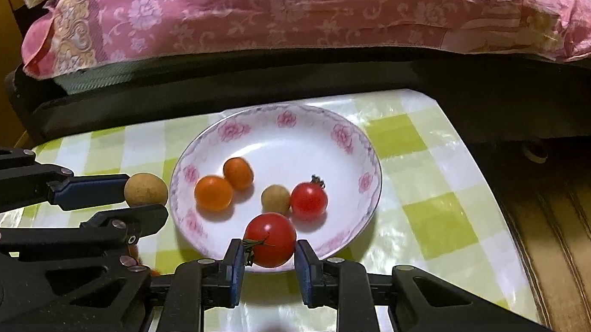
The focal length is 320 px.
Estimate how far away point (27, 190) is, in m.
0.12
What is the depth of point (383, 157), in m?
0.30
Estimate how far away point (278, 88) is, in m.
0.35
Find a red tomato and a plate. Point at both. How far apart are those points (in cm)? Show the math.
Red tomato: at (270, 240), depth ~ 13.5 cm
Plate: at (369, 188), depth ~ 24.6 cm
Difference in the image plane ~ 8.0 cm
Depth difference = 24.6 - 13.5 = 11.1 cm
Straight-line distance = sqrt(difference in the image plane**2 + depth difference**2) = sqrt(8.0**2 + 11.1**2) = 13.7 cm
